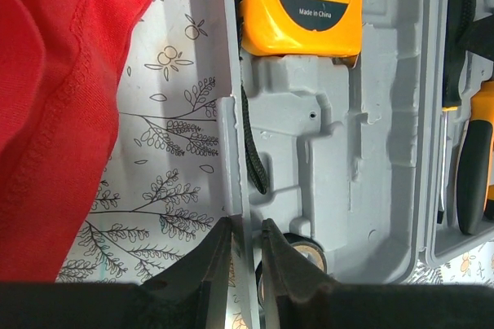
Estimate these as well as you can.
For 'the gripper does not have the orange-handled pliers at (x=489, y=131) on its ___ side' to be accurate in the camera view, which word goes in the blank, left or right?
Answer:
Left.
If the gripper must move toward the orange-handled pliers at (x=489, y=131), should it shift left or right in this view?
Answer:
Right.
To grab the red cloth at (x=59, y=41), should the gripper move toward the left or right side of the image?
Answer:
Left.
